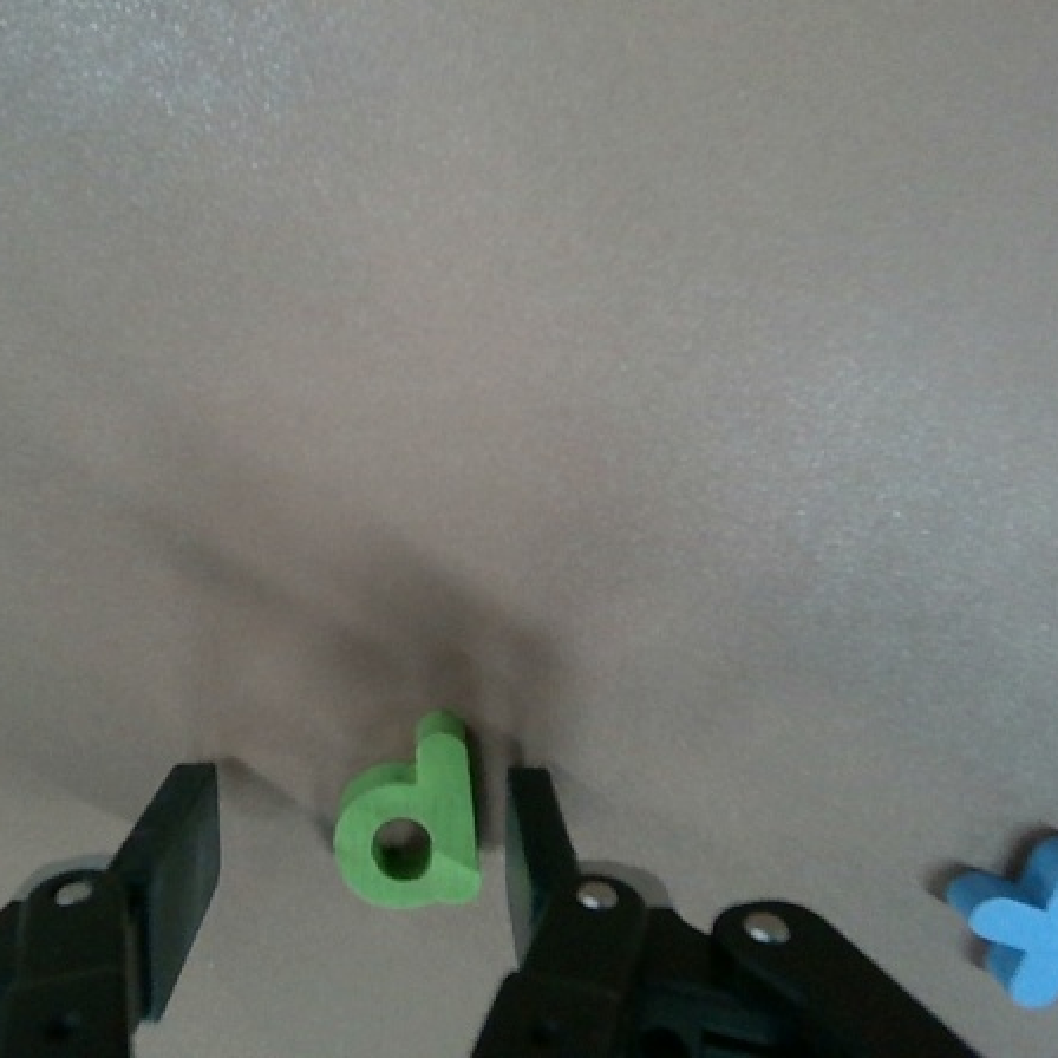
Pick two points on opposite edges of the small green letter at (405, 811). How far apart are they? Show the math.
Real span ≈ 2.2 cm
Edge pixels: (338, 818), (472, 805)
Apparent span = √((472 - 338)² + (818 - 805)²) = 135 px
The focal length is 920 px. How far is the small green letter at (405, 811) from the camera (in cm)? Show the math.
Distance from the camera = focal length × real span / apparent span = 920 × 2.2 / 135 = 15.0 cm
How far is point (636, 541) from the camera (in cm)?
14.5
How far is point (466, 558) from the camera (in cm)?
14.6
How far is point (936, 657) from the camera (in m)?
0.148
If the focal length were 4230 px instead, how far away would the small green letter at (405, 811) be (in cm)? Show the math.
Distance from the camera = focal length × real span / apparent span = 4230 × 2.2 / 135 = 68.9 cm
